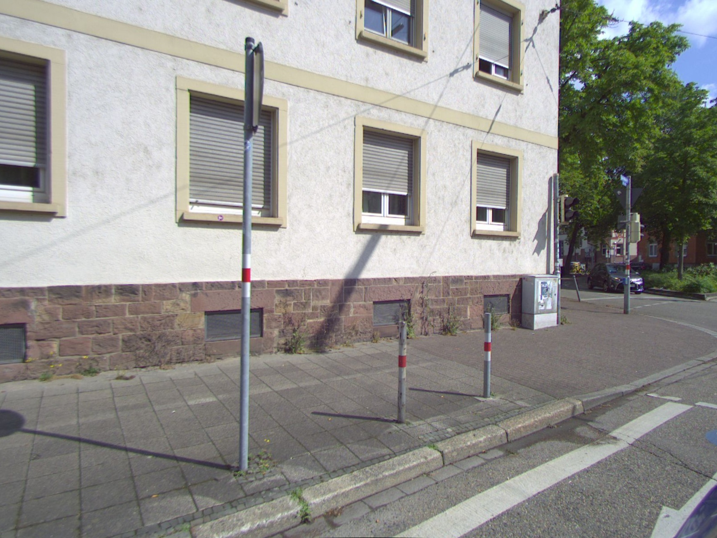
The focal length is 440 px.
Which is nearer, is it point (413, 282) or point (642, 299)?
point (413, 282)

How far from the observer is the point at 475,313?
28.4 ft

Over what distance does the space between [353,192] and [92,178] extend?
3.58m

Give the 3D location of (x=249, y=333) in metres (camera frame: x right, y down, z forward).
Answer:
(-1.53, 0.88, 6.37)

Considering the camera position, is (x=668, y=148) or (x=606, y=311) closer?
(x=606, y=311)

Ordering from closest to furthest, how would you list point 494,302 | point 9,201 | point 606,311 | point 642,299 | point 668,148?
point 9,201
point 494,302
point 606,311
point 642,299
point 668,148

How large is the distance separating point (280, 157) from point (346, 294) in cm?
225

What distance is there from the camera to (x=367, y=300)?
7321 mm

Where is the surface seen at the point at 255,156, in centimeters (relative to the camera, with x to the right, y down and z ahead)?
(-149, -157, 649)

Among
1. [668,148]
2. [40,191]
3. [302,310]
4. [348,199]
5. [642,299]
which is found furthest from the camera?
[668,148]

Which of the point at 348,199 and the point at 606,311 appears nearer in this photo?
the point at 348,199

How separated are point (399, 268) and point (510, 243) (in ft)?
9.77

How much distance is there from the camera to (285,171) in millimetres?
6572

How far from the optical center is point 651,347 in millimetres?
7783

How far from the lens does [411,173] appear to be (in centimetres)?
801

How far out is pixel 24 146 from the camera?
5090 mm

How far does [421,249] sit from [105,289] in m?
4.92

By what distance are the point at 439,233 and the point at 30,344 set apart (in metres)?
6.20

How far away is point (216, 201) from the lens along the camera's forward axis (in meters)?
6.23

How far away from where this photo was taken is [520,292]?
9.39 m

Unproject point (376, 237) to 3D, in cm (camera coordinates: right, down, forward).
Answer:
(31, -51, 745)

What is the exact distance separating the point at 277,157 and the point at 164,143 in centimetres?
152

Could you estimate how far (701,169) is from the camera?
880 inches
